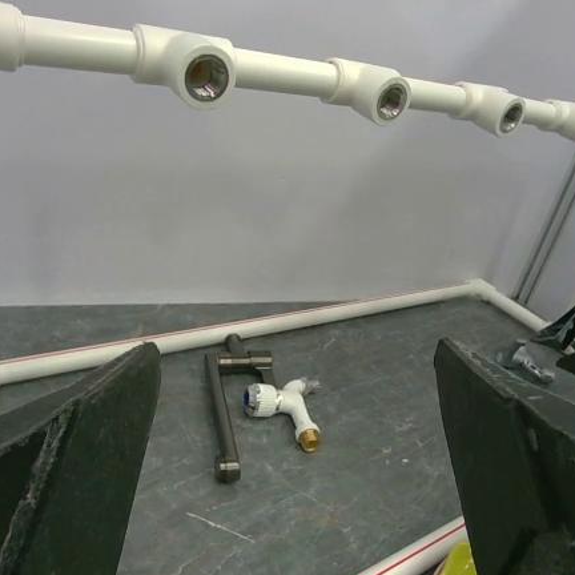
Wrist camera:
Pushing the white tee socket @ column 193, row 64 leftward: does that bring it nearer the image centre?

no

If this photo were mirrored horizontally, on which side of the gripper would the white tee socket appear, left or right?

right

